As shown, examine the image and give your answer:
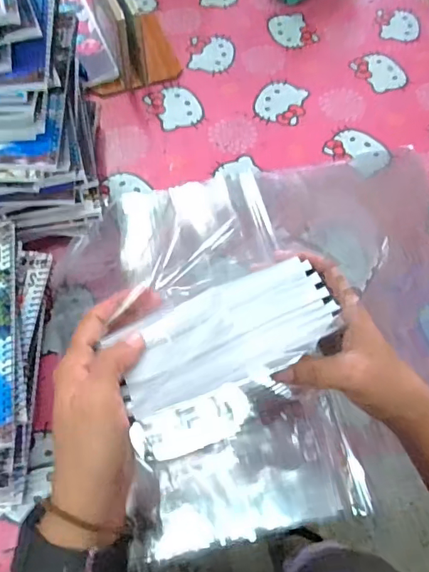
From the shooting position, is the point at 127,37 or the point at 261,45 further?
the point at 261,45

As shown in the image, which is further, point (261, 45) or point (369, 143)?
point (261, 45)

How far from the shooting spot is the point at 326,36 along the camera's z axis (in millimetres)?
744

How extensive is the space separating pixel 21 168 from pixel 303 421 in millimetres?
356

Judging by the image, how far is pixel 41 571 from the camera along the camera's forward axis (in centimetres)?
26.6

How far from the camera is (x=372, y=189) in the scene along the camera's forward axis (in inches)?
24.31

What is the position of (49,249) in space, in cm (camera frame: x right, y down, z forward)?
(-18.5, -4.1, 53.7)

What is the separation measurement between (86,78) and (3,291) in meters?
0.38

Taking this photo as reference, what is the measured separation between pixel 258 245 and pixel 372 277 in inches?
5.39

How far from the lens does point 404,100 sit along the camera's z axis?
27.30 inches

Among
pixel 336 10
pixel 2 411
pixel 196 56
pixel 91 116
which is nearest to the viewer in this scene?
pixel 2 411

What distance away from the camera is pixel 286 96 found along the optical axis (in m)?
0.68

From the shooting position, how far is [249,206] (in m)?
0.59

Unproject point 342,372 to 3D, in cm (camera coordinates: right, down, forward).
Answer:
(8.3, 5.5, 32.0)

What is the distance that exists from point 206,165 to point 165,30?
0.27 m

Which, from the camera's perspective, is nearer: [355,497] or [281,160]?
[355,497]

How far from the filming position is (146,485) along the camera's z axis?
0.47 m

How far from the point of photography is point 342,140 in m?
0.65

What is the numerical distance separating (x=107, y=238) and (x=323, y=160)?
0.977ft

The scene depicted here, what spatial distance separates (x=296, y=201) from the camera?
60.0 cm

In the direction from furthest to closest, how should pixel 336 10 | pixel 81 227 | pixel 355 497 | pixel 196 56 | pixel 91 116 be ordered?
pixel 336 10 > pixel 196 56 > pixel 91 116 > pixel 81 227 > pixel 355 497

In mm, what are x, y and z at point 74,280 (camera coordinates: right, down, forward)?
(-158, -7, 547)

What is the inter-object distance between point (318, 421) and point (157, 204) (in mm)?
309
